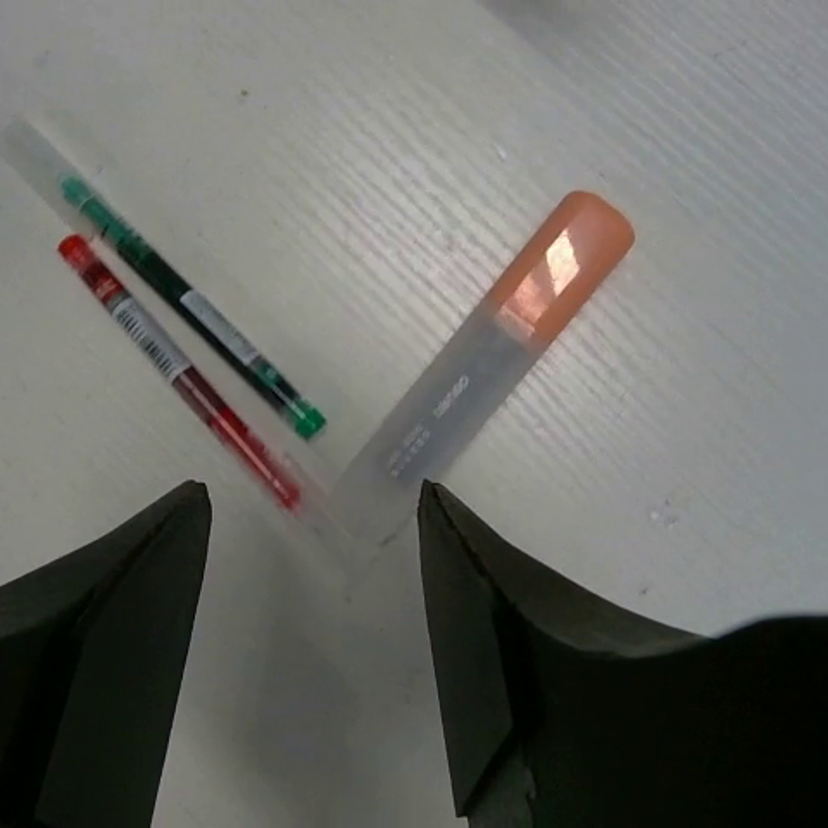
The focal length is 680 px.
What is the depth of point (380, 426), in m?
0.21
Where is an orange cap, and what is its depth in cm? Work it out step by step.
Position in the image: (580, 242)
Edge pixels: (512, 325), (612, 205)
Size in the image = √((612 − 512)² + (325 − 205)²) = 156 px
Real size ≈ 4.2 cm
Depth = focal length × real size ÷ size in the image = 680 × 4.2 ÷ 156 = 18.3 cm
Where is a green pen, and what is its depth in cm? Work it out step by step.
Position in the image: (56, 180)
Edge pixels: (6, 130), (315, 435)
Size in the image = √((315 − 6)² + (435 − 130)²) = 434 px
Real size ≈ 14.7 cm
Depth = focal length × real size ÷ size in the image = 680 × 14.7 ÷ 434 = 23.0 cm
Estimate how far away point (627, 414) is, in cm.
20.5
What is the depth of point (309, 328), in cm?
21.5
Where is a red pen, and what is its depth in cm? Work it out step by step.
Position in the image: (118, 301)
Edge pixels: (65, 240), (294, 504)
Size in the image = √((294 − 65)² + (504 − 240)²) = 349 px
Real size ≈ 11.3 cm
Depth = focal length × real size ÷ size in the image = 680 × 11.3 ÷ 349 = 22.0 cm
